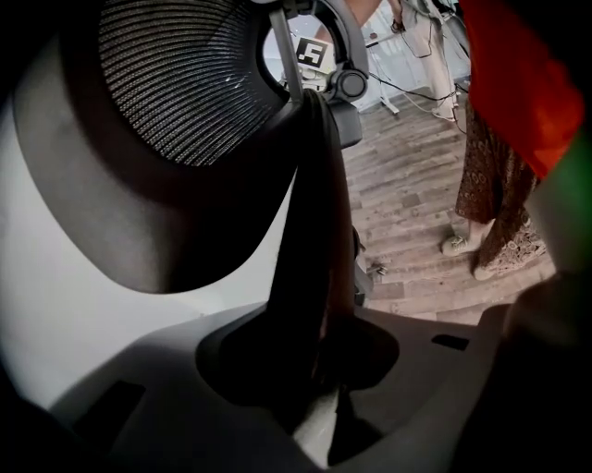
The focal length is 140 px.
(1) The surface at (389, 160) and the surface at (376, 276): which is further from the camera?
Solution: surface at (389, 160)
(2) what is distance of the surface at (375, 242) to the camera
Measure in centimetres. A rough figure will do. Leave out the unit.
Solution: 93
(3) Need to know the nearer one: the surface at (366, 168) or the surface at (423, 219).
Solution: surface at (423, 219)
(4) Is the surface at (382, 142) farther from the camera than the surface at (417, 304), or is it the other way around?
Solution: surface at (382, 142)
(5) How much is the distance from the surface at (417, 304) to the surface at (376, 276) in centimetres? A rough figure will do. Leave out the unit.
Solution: 31
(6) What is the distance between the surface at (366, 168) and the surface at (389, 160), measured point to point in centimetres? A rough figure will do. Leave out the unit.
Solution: 23
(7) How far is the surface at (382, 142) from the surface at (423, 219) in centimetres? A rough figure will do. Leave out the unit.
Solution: 95
